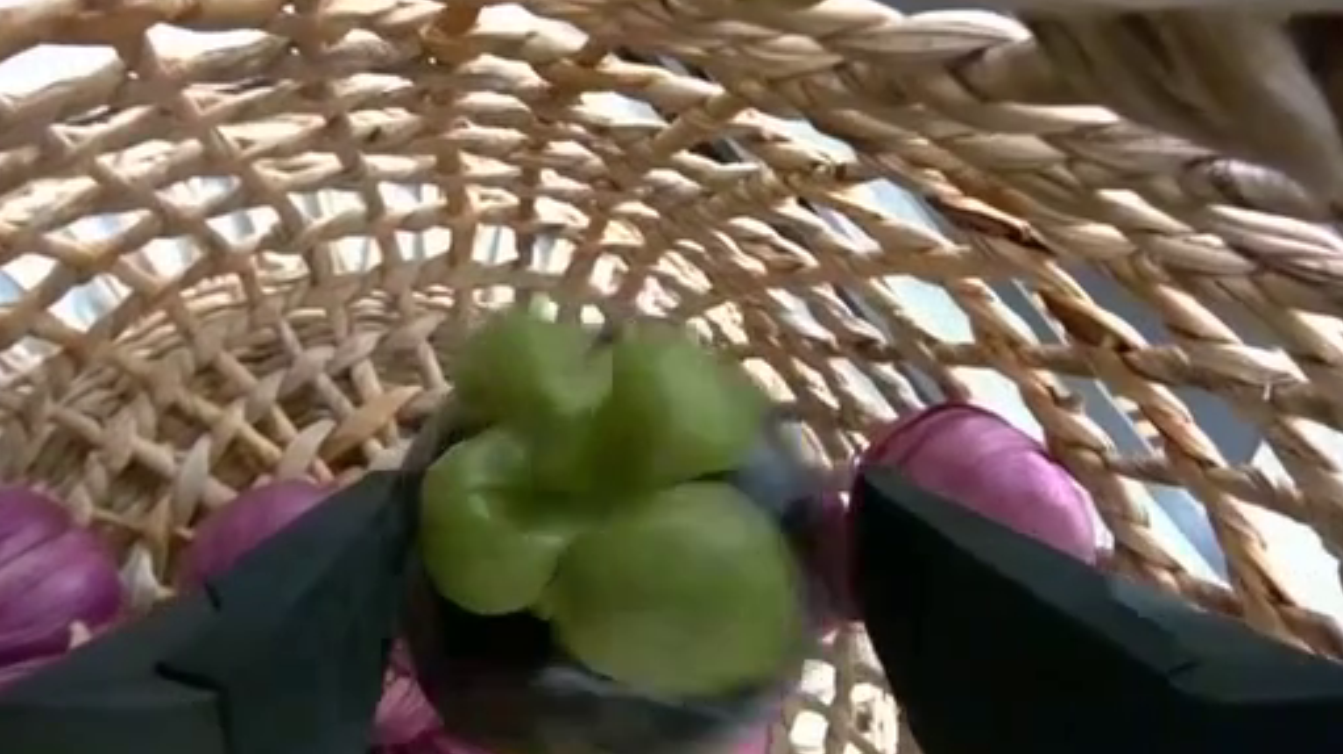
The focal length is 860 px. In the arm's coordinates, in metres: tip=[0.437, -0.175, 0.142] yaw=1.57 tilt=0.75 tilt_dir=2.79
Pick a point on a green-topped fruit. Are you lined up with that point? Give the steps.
Green-topped fruit: pixel (611, 534)
Spot straight below the gripper: (647, 513)
Offset right in the image ≈ -0.010 m
Offset up in the image ≈ -0.005 m
Image right, in the arm's axes = (cos(yaw), sin(yaw)) = (cos(1.57), sin(1.57)) = (0.001, 1.000)
Image up, in the arm's axes = (-sin(yaw), cos(yaw)) = (-1.000, 0.001)
Move = offset right × image right + offset up × image up = -0.010 × (0.001, 1.000) + (-0.005) × (-1.000, 0.001) = (0.005, -0.010) m
Target = tip + move = (0.437, -0.175) + (0.005, -0.010) = (0.442, -0.185) m
Length of the move = √(0.005² + (-0.010)²) = 0.011 m
Lined up (within 0.02 m)? 0.011 < 0.02, so yes
